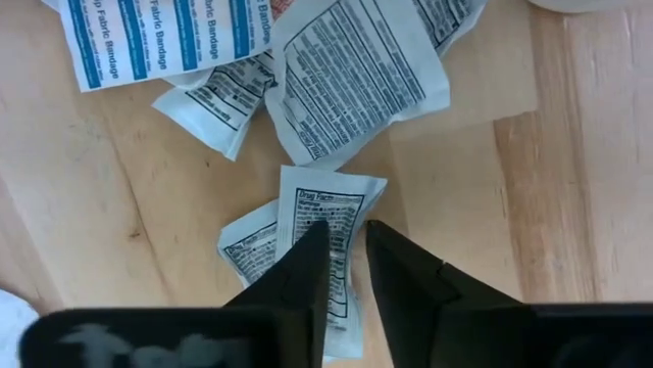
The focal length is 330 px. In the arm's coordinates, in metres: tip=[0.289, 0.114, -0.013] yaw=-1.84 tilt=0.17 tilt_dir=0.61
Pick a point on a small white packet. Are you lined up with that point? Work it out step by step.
Small white packet: at (340, 213)
Going straight down, the gripper lands at: (357, 239)
Error right in the picture ≈ -0.005 m
Error up in the picture ≈ 0.010 m
Picture right, in the arm's axes = (cos(yaw), sin(yaw)) = (cos(-1.84), sin(-1.84)) = (-0.266, -0.964)
Picture up, in the arm's axes = (-sin(yaw), cos(yaw)) = (0.964, -0.266)
Move = error right * picture right + error up * picture up = -0.005 * (-0.266, -0.964) + 0.010 * (0.964, -0.266) = (0.011, 0.002) m
Target = tip + move = (0.289, 0.114) + (0.011, 0.002) = (0.300, 0.116) m
Distance to move = sqrt(0.011^2 + 0.002^2) = 0.011 m
Lined up (within 0.02 m)? 0.011 < 0.02, so yes
